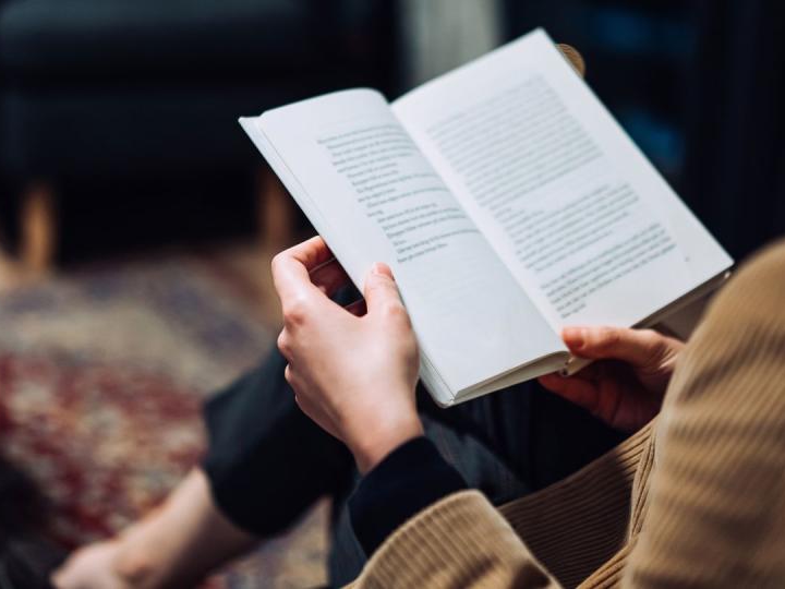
[request] How much distance separates the camera from the open book located at x=493, y=213? Write numbers in words.
[reply] Ninety-four centimetres.
[request] Depth to the surface at x=723, y=396, please. Write numbers in words.
[reply] Sixty-eight centimetres.
[request] depth of the surface at x=608, y=478
Write numbers in words.
[reply] Eighty-eight centimetres.
[request] Along the viewing direction, how far away is the surface at x=504, y=304? Write numbers in words.
[reply] Eighty-eight centimetres.
[request] How far away from the viewer does the surface at x=635, y=374 sit? Write numbers in words.
[reply] Ninety-six centimetres.
